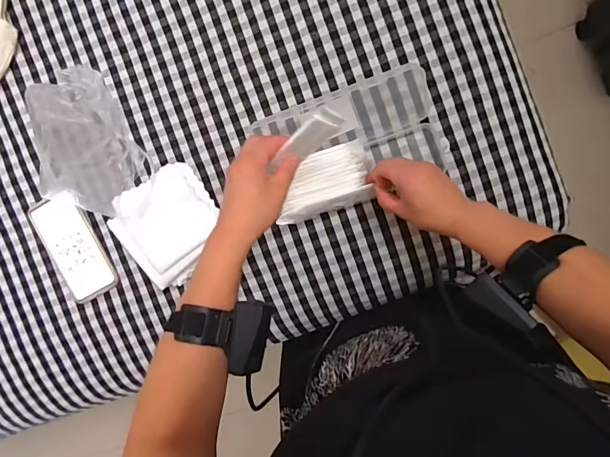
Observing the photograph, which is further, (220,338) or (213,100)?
(213,100)

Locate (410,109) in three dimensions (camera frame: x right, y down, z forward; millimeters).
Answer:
(143, -160, 552)

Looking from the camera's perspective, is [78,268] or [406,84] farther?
[78,268]

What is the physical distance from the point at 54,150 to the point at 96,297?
0.233m

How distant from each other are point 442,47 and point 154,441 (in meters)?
0.560

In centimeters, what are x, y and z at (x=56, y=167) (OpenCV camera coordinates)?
(-37.8, -9.3, 62.2)

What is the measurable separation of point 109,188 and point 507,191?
578mm

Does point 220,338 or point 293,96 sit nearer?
point 220,338

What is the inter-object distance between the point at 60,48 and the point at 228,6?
270 millimetres

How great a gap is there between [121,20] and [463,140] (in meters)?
0.521

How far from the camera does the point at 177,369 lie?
15.38 inches

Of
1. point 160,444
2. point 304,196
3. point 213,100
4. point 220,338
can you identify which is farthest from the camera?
point 213,100

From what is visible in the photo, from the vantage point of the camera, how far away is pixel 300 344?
0.642 metres

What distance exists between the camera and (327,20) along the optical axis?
555 mm

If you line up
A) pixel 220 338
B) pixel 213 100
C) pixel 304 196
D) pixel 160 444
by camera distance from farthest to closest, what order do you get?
pixel 213 100 > pixel 304 196 > pixel 220 338 > pixel 160 444

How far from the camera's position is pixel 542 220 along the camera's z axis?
1.884 ft

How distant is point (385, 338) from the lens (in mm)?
456

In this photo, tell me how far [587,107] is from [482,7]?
0.944 meters

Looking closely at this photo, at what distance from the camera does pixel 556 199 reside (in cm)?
57.6

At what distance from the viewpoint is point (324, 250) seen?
0.585 meters

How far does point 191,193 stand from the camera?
56.4cm

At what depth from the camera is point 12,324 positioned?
660 mm

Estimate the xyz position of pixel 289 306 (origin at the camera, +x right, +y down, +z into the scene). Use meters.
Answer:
(-0.023, 0.116, 0.614)
